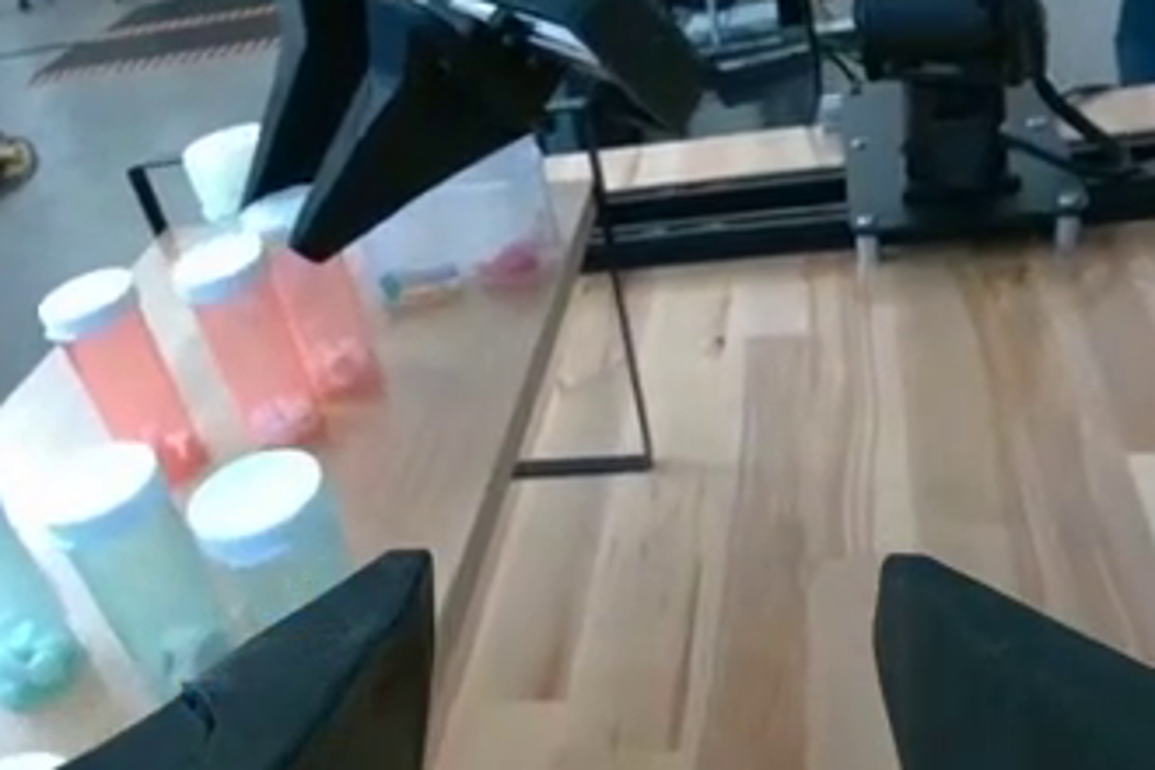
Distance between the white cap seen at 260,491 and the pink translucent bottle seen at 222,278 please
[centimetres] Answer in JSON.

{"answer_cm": 10.8}

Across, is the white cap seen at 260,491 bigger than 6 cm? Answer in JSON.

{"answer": false}

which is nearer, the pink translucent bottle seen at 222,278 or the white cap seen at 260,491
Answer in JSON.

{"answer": "white cap"}

